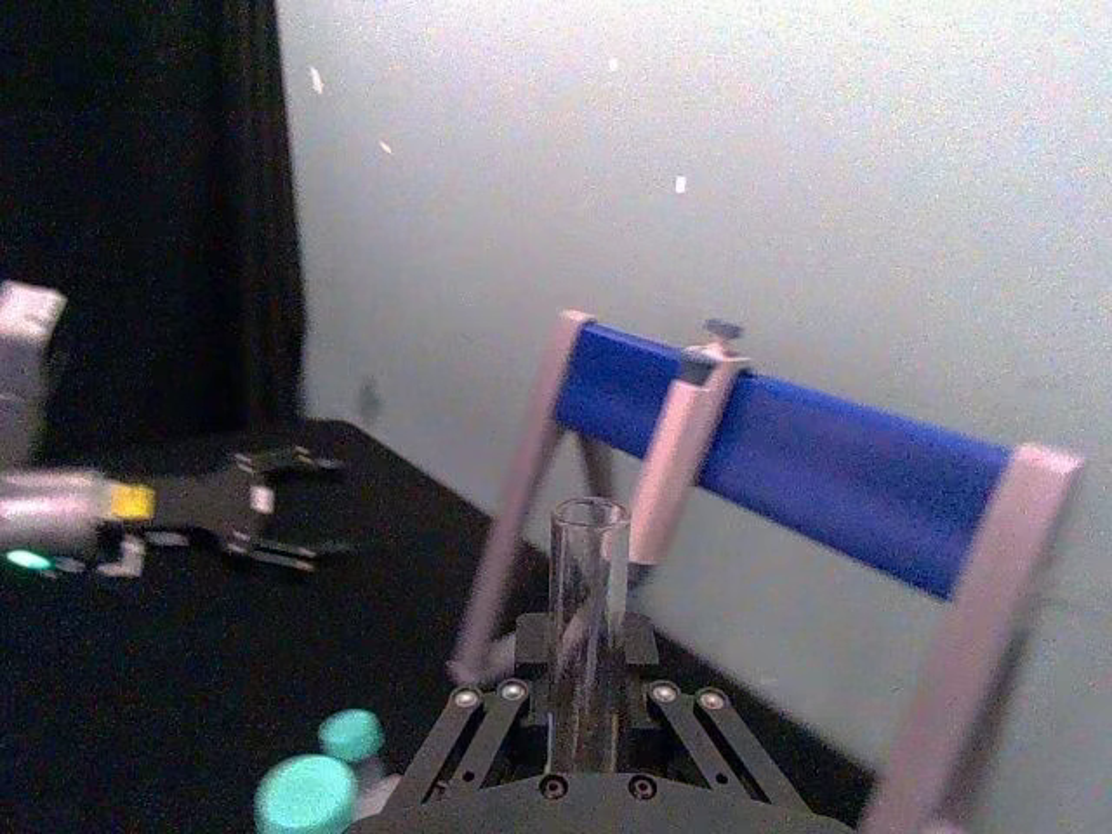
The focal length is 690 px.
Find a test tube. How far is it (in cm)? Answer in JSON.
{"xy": [588, 563], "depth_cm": 13.8}
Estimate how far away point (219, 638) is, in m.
0.525
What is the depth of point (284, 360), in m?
1.013
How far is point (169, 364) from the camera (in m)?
0.945
